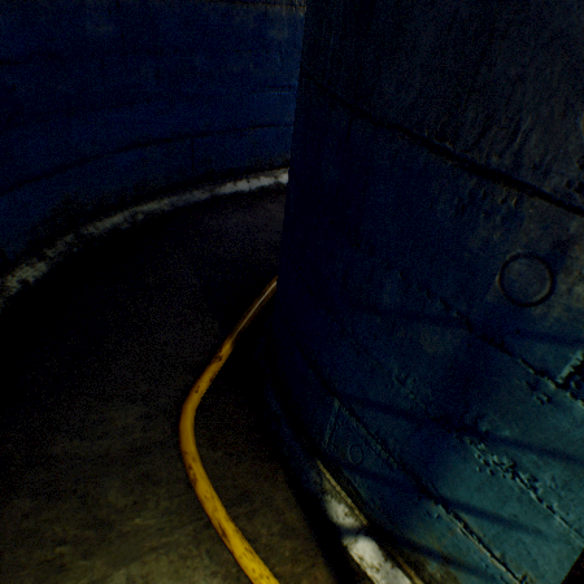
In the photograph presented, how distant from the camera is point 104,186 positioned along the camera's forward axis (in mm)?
3452

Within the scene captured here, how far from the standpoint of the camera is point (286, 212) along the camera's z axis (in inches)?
75.4

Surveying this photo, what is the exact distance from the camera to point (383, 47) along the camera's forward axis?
3.55 feet

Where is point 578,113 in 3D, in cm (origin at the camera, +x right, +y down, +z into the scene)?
(50, -30, 75)

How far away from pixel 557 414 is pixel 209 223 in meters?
3.47

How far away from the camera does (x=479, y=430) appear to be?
1083 mm

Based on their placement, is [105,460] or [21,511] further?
[105,460]

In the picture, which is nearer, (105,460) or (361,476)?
(361,476)

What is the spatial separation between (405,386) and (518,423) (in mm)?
348

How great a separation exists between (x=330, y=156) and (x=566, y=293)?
2.67ft

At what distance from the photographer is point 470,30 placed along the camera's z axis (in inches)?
34.6

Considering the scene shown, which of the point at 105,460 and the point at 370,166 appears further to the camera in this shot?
the point at 105,460

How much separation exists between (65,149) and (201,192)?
1365 mm

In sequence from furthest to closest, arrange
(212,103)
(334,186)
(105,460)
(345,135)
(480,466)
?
(212,103)
(105,460)
(334,186)
(345,135)
(480,466)

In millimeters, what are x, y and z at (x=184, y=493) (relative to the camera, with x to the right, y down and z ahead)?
(-494, 937, 1831)

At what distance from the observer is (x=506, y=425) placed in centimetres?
101

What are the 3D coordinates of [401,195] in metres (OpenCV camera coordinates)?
(0.29, -0.24, 1.11)

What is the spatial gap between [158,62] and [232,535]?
133 inches

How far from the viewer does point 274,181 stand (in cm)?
478

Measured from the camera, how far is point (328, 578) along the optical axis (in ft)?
5.24

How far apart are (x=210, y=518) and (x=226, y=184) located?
11.2 feet

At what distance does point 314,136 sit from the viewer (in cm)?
147

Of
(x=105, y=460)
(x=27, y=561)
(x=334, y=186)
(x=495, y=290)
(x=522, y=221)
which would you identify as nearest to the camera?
(x=522, y=221)
